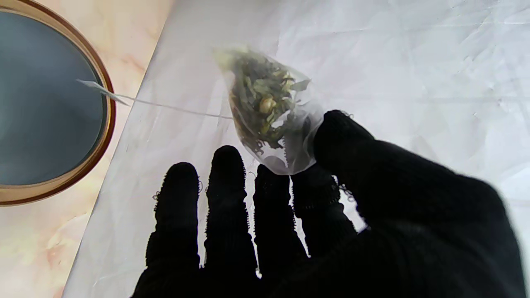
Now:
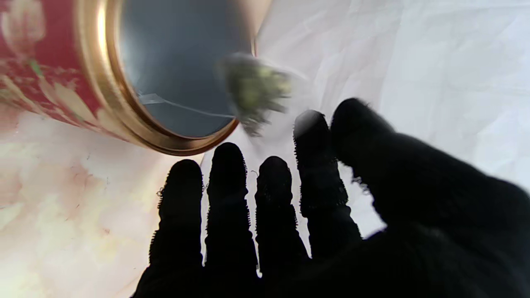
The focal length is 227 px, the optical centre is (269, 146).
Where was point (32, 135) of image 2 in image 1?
out of view
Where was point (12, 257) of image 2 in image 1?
out of view
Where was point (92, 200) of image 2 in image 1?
out of view
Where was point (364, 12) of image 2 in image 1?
[251, 35]
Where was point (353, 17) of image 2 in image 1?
[243, 39]
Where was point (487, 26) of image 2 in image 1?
[341, 47]
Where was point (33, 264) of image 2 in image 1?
out of view
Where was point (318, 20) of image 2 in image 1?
[213, 41]
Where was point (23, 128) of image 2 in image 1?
out of view
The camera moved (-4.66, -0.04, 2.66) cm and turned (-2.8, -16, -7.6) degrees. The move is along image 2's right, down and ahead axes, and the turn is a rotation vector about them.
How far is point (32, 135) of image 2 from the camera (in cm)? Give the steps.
In image 1: out of view, so can't triangulate
Depth ≈ 18.7 cm
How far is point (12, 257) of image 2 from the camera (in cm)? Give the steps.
In image 1: out of view, so can't triangulate
Depth ≈ 18.6 cm
